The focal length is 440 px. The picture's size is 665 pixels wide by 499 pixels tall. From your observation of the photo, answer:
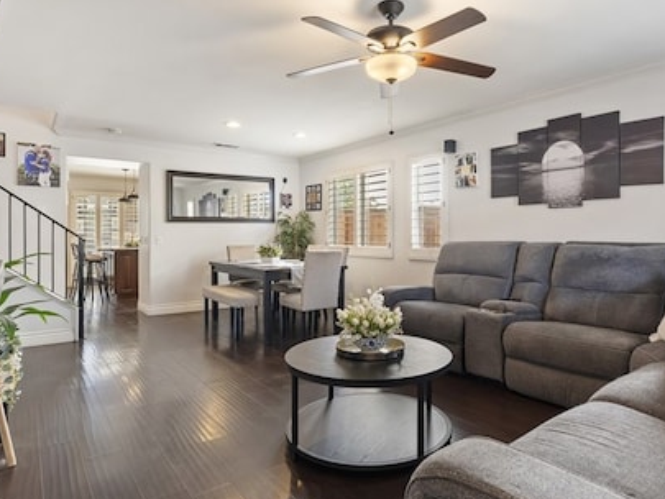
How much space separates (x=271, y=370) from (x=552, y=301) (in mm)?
2288

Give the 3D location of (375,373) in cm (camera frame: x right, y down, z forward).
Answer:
(21, 59, 212)

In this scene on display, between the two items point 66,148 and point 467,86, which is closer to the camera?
point 467,86

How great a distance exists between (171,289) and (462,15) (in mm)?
5497

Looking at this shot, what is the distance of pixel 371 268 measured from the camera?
5946 mm

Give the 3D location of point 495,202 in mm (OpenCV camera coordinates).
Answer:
(1670, -483, 4326)

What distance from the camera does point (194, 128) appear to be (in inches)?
210

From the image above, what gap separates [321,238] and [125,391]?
4009mm

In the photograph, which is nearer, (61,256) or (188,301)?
(61,256)

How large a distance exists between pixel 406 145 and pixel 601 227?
253 centimetres

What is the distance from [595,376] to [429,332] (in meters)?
1.31

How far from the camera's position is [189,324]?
18.5 ft

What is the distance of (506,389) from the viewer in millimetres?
3050

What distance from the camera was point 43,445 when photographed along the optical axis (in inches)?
99.1

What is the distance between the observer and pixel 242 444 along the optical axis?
246cm

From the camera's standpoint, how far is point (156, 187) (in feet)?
20.5

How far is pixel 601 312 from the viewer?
290 cm

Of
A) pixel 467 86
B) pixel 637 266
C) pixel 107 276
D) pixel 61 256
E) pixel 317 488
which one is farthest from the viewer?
pixel 107 276

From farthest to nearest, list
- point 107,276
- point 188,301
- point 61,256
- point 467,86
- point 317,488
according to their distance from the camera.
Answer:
point 107,276 → point 188,301 → point 61,256 → point 467,86 → point 317,488

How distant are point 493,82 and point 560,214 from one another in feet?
4.28

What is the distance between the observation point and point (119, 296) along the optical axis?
26.3 feet

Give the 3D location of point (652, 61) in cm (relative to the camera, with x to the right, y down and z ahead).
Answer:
(237, -139, 298)

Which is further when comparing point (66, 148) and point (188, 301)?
point (188, 301)
